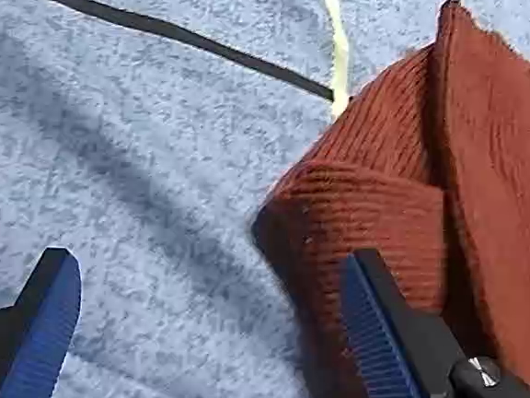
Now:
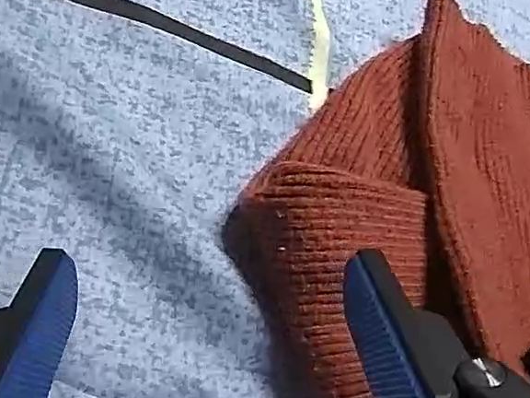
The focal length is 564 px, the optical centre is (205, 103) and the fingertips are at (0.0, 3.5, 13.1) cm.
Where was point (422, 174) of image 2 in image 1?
[440, 172]
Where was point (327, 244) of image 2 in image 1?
[350, 236]
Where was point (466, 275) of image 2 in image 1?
[482, 267]
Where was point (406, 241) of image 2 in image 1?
[425, 234]
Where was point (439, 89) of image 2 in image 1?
[453, 94]
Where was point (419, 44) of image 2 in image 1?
[433, 52]
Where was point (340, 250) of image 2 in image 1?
[363, 241]
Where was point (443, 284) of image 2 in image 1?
[460, 275]
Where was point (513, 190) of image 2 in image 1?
[528, 187]
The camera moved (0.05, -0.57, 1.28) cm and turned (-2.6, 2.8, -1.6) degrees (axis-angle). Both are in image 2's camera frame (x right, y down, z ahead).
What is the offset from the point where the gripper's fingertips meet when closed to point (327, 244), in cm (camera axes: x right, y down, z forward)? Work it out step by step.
In image 1: (350, 236)
Lens distortion: small
Corrected for the turn = (350, 236) rotated by (2.6, -2.8, 1.6) degrees = (316, 211)
Shift in y = 211 − 244 = -33 px
Pixels from centre = 211 − 103 = 108 px
Depth = (focal length × move down − pixels from centre × move ahead) ÷ shift = (564 × (-0.57) − 108 × 1.28) ÷ (-33) = (-321.48 − 138.24) ÷ (-33) = -459.72 ÷ (-33) = 13.9 cm
Right of the camera ≈ 3.1 cm
Down from the camera ≈ 3.6 cm
Offset = (right, down, depth) − fingertips = (3.1, 3.6, 13.9) − (0.0, 3.5, 13.1) = (3.1, 0.1, 0.8) cm
Between the fingers? maybe
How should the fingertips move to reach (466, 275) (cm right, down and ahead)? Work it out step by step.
In image 1: (482, 267)
Lens distortion: significant, but it mostly cancels in the depth
Corrected for the turn = (482, 267) rotated by (2.6, -2.8, 1.6) degrees = (441, 243)
Shift in y = 243 − 275 = -32 px
Pixels from centre = 243 − 103 = 140 px
Depth = (focal length × move down − pixels from centre × move ahead) ÷ shift = (564 × (-0.57) − 140 × 1.28) ÷ (-32) = (-321.48 − 179.2) ÷ (-32) = -500.68 ÷ (-32) = 15.6 cm
Right of the camera ≈ 8.1 cm
Down from the camera ≈ 5.3 cm
Offset = (right, down, depth) − fingertips = (8.1, 5.3, 15.6) − (0.0, 3.5, 13.1) = (8.1, 1.8, 2.5) cm
Between the fingers? no
